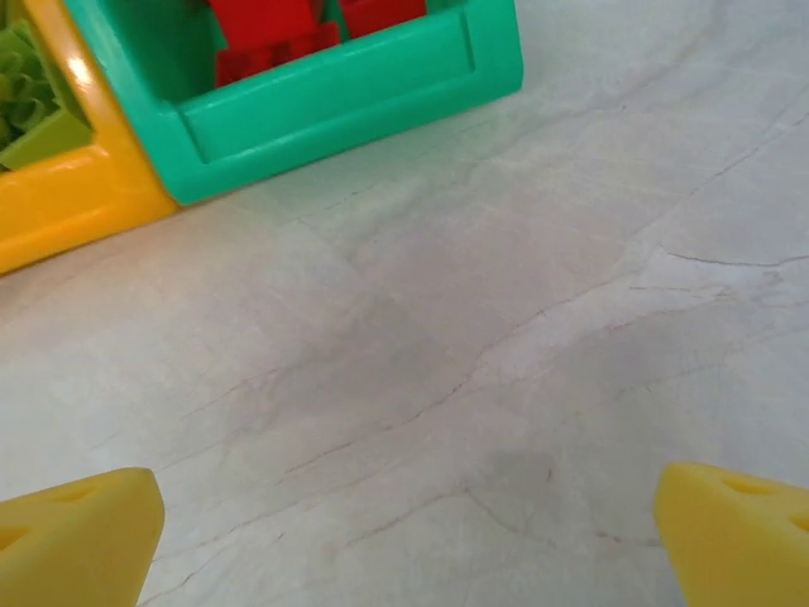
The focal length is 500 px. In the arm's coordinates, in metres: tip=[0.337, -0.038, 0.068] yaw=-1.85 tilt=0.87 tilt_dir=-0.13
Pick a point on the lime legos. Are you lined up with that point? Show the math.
Lime legos: pixel (19, 65)
Going straight down, the gripper lands at: (440, 500)
Offset right in the picture ≈ -0.157 m
Offset up in the picture ≈ 0.163 m
Picture right, in the arm's axes = (cos(yaw), sin(yaw)) = (cos(-1.85), sin(-1.85)) = (-0.276, -0.961)
Picture up, in the arm's axes = (-sin(yaw), cos(yaw)) = (0.961, -0.276)
Move = offset right × picture right + offset up × picture up = -0.157 × (-0.276, -0.961) + 0.163 × (0.961, -0.276) = (0.200, 0.106) m
Goal = tip + move = (0.337, -0.038) + (0.200, 0.106) = (0.537, 0.068) m
Length of the move = √(0.200² + 0.106²) = 0.226 m
Lined up (within 0.02 m)? 0.226 ≥ 0.02, so no
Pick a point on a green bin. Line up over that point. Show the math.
Green bin: pixel (343, 103)
Going straight down, the gripper lands at: (440, 500)
Offset right in the picture ≈ -0.020 m
Offset up in the picture ≈ 0.115 m
Picture right, in the arm's axes = (cos(yaw), sin(yaw)) = (cos(-1.85), sin(-1.85)) = (-0.276, -0.961)
Picture up, in the arm's axes = (-sin(yaw), cos(yaw)) = (0.961, -0.276)
Move = offset right × picture right + offset up × picture up = -0.020 × (-0.276, -0.961) + 0.115 × (0.961, -0.276) = (0.116, -0.013) m
Goal = tip + move = (0.337, -0.038) + (0.116, -0.013) = (0.453, -0.051) m
Length of the move = √(0.116² + (-0.013)²) = 0.117 m
Lined up before the move (within 0.02 m)? 0.117 ≥ 0.02, so no
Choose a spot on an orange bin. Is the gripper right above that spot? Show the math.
Orange bin: pixel (63, 204)
Going straight down, the gripper lands at: (440, 500)
Offset right in the picture ≈ -0.117 m
Offset up in the picture ≈ 0.092 m
Picture right, in the arm's axes = (cos(yaw), sin(yaw)) = (cos(-1.85), sin(-1.85)) = (-0.276, -0.961)
Picture up, in the arm's axes = (-sin(yaw), cos(yaw)) = (0.961, -0.276)
Move = offset right × picture right + offset up × picture up = -0.117 × (-0.276, -0.961) + 0.092 × (0.961, -0.276) = (0.121, 0.087) m
Goal = tip + move = (0.337, -0.038) + (0.121, 0.087) = (0.458, 0.049) m
Length of the move = √(0.121² + 0.087²) = 0.149 m
Lined up (within 0.02 m)? 0.149 ≥ 0.02, so no
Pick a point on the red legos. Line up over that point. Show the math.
Red legos: pixel (272, 19)
Going straight down, the gripper lands at: (440, 500)
Offset right in the picture ≈ -0.047 m
Offset up in the picture ≈ 0.155 m
Picture right, in the arm's axes = (cos(yaw), sin(yaw)) = (cos(-1.85), sin(-1.85)) = (-0.276, -0.961)
Picture up, in the arm's axes = (-sin(yaw), cos(yaw)) = (0.961, -0.276)
Move = offset right × picture right + offset up × picture up = -0.047 × (-0.276, -0.961) + 0.155 × (0.961, -0.276) = (0.162, 0.002) m
Goal = tip + move = (0.337, -0.038) + (0.162, 0.002) = (0.499, -0.036) m
Length of the move = √(0.162² + 0.002²) = 0.162 m
Lined up before the move (within 0.02 m)? 0.162 ≥ 0.02, so no
